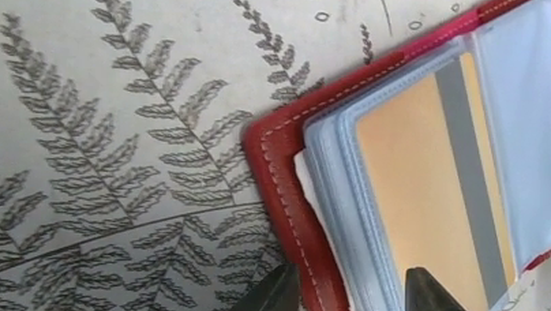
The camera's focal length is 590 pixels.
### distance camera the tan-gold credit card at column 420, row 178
16.4 cm.

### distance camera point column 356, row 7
16.1 cm.

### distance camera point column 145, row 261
12.8 cm.

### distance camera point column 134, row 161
12.5 cm.

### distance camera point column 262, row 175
14.2 cm.

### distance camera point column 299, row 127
14.6 cm.

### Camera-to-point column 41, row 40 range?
11.4 cm.

